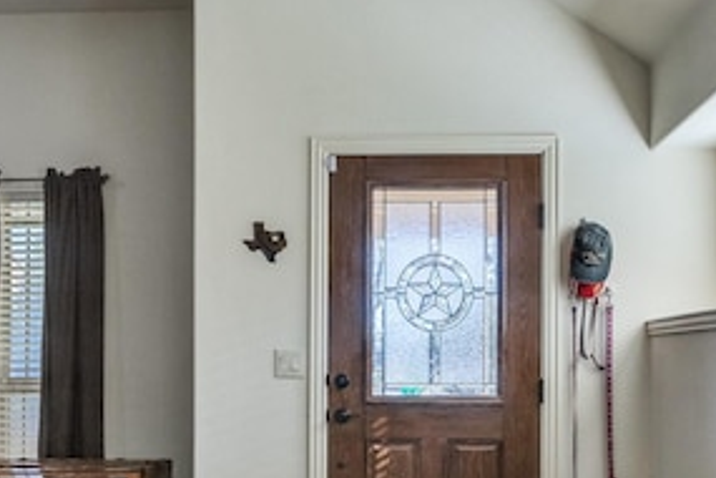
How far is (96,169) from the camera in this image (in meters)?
3.94

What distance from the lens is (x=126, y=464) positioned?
11.0 feet

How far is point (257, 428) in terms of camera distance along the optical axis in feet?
9.98

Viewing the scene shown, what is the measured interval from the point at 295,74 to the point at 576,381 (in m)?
1.80

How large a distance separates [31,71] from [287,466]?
102 inches

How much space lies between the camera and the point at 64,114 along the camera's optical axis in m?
4.06

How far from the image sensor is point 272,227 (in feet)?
10.4

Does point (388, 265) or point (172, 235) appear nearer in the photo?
point (388, 265)

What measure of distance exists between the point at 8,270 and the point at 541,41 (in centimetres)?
294

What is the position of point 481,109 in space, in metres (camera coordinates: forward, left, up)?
(3.16, -0.54, 0.54)

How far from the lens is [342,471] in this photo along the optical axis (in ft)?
9.78

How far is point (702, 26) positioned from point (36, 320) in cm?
342

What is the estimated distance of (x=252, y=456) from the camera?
9.93 feet

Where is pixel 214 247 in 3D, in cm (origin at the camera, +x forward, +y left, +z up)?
(317, 61, -5)

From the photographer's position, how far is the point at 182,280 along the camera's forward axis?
12.6 feet

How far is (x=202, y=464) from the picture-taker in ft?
9.96

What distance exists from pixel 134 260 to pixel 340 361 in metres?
1.44

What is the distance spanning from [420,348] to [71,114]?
7.68 ft

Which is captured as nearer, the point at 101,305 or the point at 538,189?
the point at 538,189

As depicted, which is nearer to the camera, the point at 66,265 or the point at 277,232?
the point at 277,232

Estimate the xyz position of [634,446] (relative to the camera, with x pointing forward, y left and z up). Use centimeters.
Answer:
(290, -119, -89)
